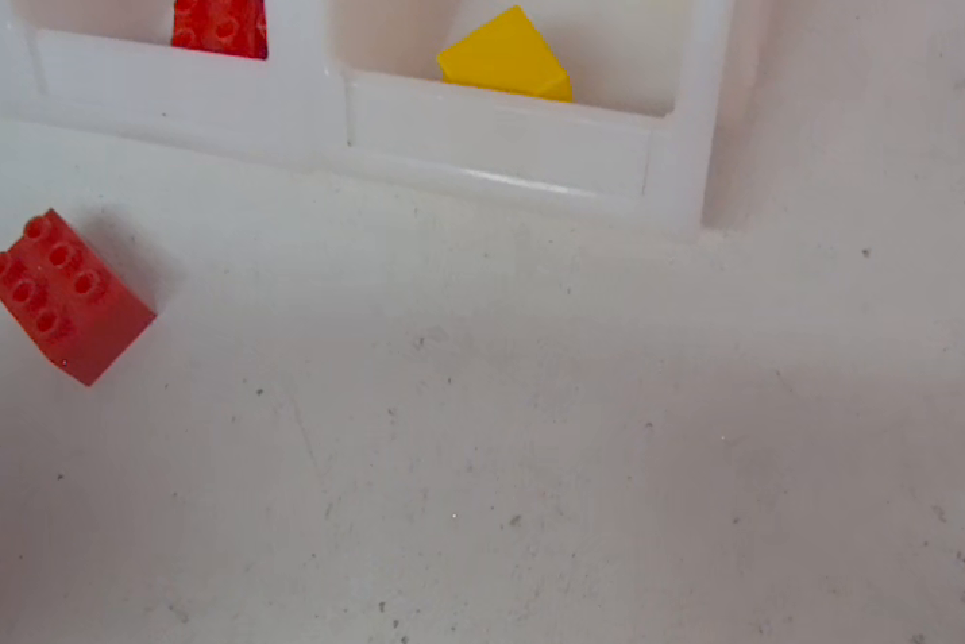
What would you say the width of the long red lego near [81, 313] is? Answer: 3.2 cm
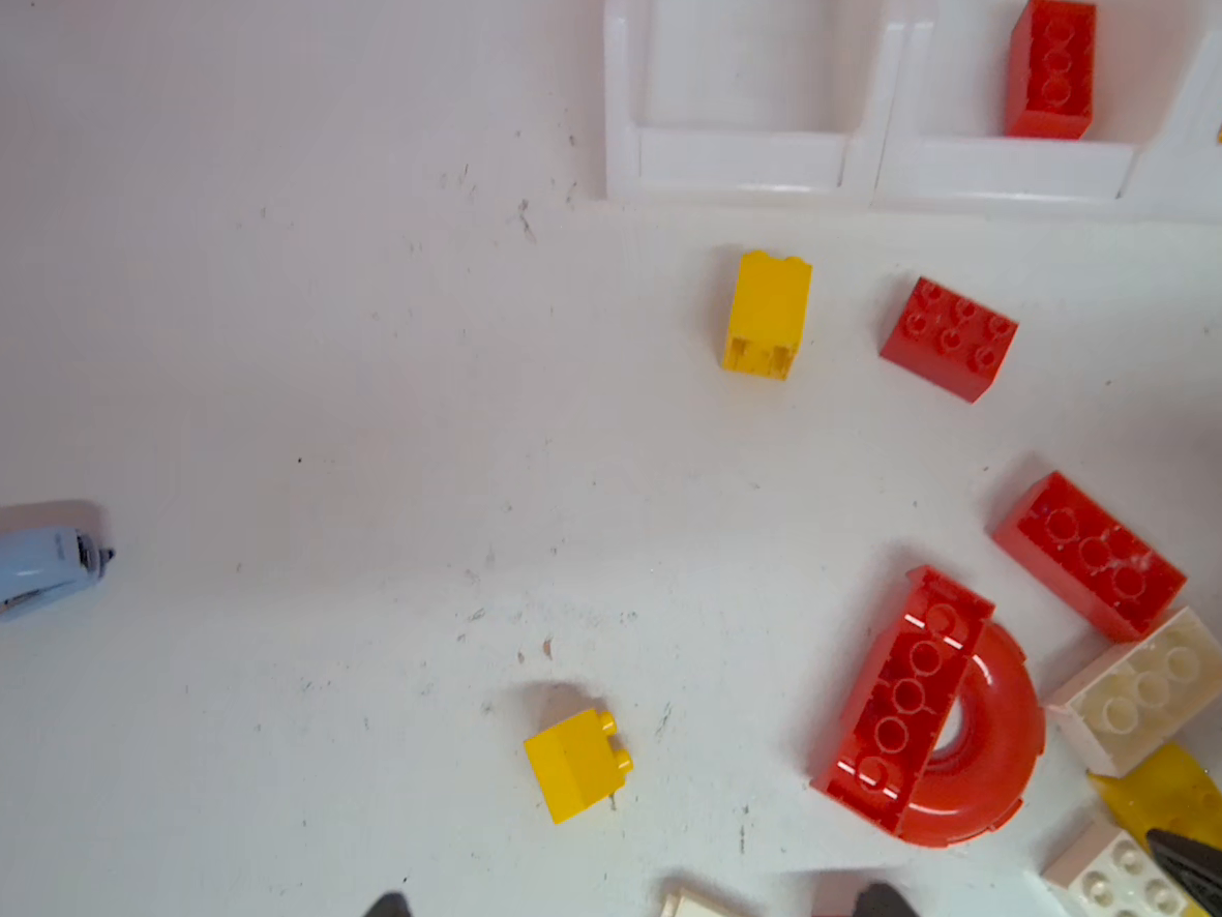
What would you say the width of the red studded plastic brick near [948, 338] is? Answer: 4.7 cm
